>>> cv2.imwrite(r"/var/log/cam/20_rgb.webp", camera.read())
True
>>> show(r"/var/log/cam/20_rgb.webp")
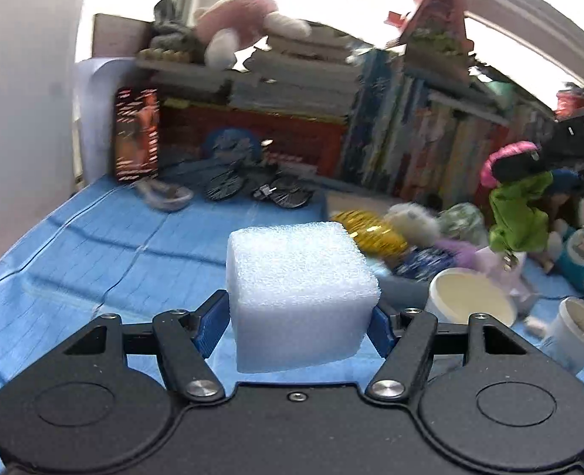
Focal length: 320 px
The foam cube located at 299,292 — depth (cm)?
approximately 11.3 centimeters
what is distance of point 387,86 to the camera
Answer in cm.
approximately 50.3 centimeters
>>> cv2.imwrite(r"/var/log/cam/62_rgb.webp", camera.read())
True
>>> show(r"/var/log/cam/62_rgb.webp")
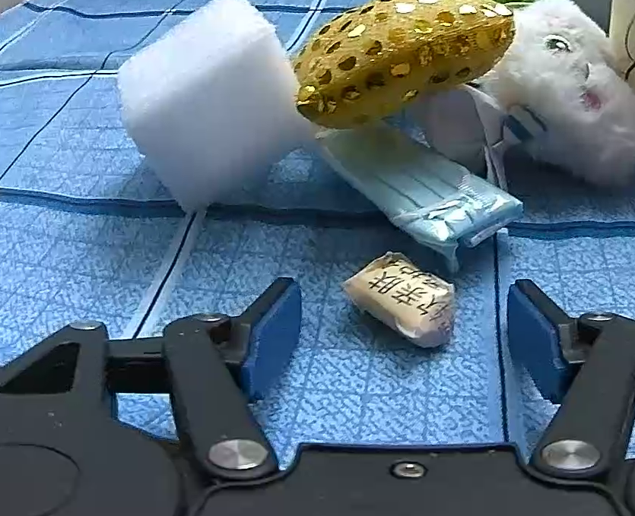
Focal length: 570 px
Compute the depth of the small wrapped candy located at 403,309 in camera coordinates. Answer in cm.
approximately 15.5 centimeters
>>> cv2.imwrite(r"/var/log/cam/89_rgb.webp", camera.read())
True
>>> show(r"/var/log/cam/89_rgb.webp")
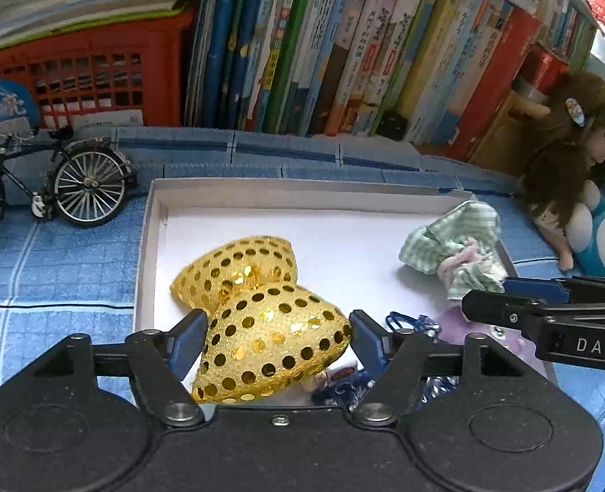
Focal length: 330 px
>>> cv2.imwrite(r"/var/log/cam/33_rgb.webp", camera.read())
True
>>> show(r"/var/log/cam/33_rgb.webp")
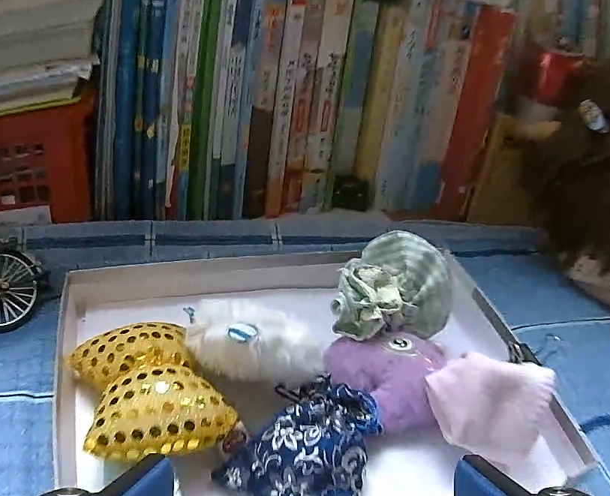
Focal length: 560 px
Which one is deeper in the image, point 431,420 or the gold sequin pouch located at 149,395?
point 431,420
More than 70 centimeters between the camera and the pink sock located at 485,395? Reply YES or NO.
NO
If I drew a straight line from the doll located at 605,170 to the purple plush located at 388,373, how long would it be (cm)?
approximately 31.2 centimeters
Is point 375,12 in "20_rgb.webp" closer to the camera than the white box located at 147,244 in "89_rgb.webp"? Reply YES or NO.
NO
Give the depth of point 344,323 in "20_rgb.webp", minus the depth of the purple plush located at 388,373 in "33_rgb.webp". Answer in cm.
-21.2 centimeters
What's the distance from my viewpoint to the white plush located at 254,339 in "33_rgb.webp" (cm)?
approximately 29.4 centimeters
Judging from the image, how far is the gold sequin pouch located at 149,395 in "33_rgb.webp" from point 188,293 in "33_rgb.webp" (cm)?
approximately 14.6 centimeters
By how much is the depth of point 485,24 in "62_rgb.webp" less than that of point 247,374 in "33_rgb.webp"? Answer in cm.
12.9 centimeters
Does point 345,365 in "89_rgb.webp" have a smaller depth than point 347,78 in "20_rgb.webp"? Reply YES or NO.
YES
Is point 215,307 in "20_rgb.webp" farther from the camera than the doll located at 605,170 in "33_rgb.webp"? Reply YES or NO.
NO
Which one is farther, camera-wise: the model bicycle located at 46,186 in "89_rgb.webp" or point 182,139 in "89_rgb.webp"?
point 182,139 in "89_rgb.webp"
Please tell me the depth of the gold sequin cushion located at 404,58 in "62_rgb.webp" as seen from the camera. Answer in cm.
approximately 16.5 centimeters
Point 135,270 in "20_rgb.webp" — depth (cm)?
approximately 29.8 centimeters
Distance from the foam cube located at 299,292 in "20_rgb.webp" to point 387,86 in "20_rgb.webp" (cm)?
approximately 51.4 centimeters
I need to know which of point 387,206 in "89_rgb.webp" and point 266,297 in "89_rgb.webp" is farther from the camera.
point 387,206 in "89_rgb.webp"
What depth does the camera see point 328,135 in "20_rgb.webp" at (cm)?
approximately 53.0 centimeters
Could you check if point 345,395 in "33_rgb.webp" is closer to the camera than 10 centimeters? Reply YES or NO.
NO
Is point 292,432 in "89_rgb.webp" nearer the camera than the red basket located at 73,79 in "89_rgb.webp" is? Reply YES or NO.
YES
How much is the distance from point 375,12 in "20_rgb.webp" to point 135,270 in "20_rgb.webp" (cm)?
approximately 75.3 centimeters
